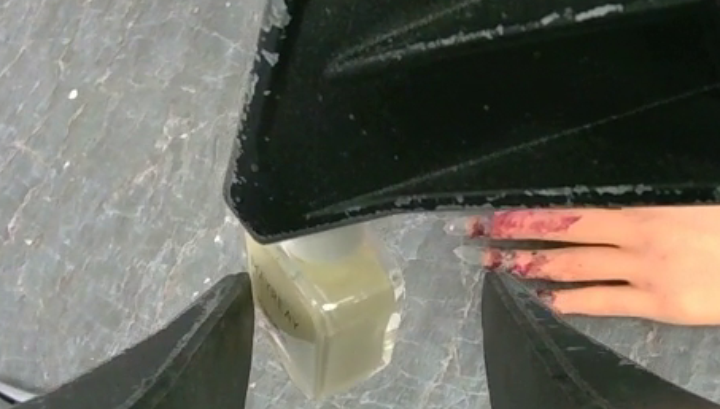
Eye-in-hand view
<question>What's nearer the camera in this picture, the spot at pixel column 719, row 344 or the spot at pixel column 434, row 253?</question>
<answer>the spot at pixel column 719, row 344</answer>
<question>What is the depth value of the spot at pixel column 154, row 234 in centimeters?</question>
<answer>roughly 44.4 cm</answer>
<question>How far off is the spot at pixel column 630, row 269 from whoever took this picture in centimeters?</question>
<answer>roughly 30.4 cm</answer>
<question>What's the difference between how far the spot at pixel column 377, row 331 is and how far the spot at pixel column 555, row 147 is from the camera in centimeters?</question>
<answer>roughly 4.8 cm</answer>
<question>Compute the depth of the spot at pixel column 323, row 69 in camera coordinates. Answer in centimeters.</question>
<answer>roughly 9.2 cm</answer>
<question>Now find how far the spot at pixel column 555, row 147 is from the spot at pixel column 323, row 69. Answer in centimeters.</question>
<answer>roughly 3.2 cm</answer>
